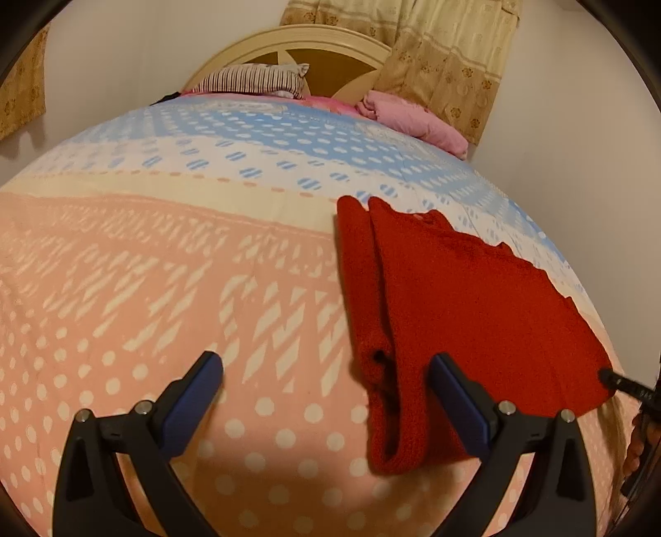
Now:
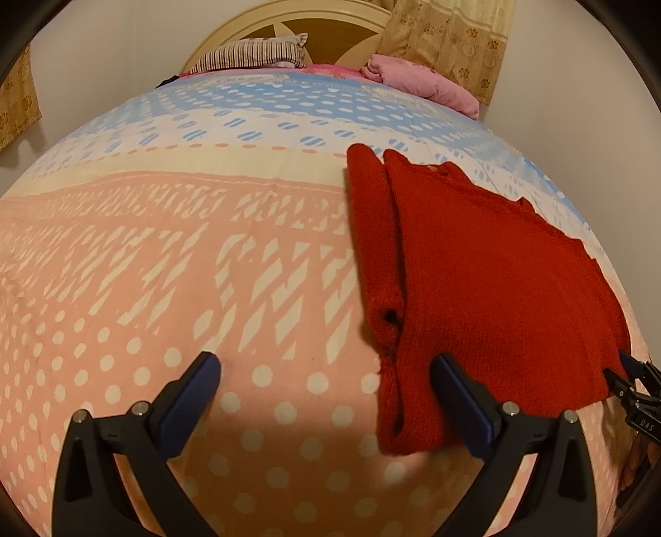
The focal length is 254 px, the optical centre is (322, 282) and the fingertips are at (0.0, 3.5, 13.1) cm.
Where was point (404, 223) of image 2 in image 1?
[388, 270]
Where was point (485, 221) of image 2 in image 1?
[465, 270]
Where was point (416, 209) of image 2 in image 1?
[399, 257]
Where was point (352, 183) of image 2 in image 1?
[340, 234]
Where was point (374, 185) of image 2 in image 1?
[361, 236]
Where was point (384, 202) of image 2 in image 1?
[369, 252]
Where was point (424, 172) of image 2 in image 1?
[410, 220]
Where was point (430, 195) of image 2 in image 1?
[413, 243]
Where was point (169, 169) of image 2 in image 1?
[172, 199]
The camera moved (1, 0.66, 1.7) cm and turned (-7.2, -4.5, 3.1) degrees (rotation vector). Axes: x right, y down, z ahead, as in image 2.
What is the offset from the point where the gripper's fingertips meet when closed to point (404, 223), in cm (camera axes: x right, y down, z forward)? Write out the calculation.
Match in image 1: (388, 270)
Lens distortion: too large to triangulate
Depth ≈ 13.6 cm
Right of the camera ≈ 4.6 cm
Down from the camera ≈ -3.4 cm
Offset = (right, down, depth) - fingertips = (4.6, -3.4, 13.6) - (0.0, 3.5, 13.1) = (4.6, -6.9, 0.5) cm
Would closing now pinch that exact spot? no
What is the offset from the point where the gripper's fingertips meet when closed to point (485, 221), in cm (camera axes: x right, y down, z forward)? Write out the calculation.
Match in image 1: (465, 270)
Lens distortion: too large to triangulate
Depth ≈ 19.4 cm
Right of the camera ≈ 15.0 cm
Down from the camera ≈ -5.6 cm
Offset = (right, down, depth) - fingertips = (15.0, -5.6, 19.4) - (0.0, 3.5, 13.1) = (15.0, -9.1, 6.3) cm
Would closing now pinch that exact spot? no
